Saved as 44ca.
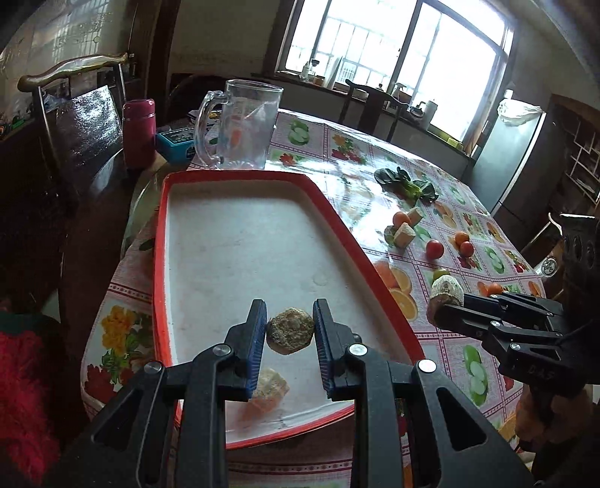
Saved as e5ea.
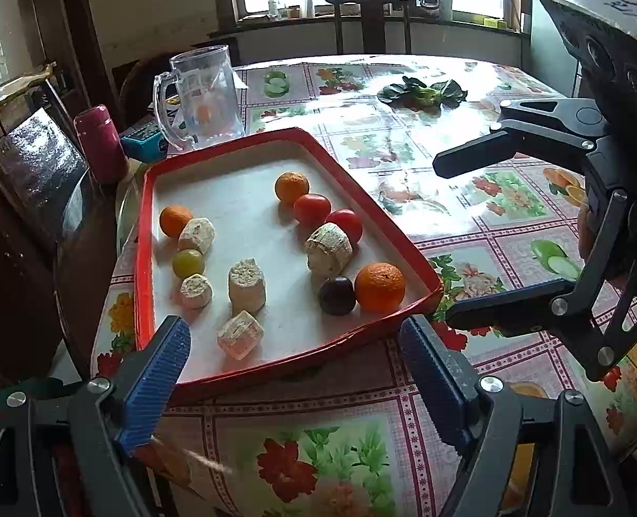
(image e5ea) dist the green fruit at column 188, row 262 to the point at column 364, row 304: 14.1 cm
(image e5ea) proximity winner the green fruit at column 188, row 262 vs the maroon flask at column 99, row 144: The green fruit
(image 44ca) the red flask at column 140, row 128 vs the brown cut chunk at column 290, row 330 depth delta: 20.1 cm
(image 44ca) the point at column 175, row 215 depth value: 25.0 cm
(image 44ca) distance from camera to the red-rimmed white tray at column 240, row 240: 25.0 cm
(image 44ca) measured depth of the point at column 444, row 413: 4.7 cm
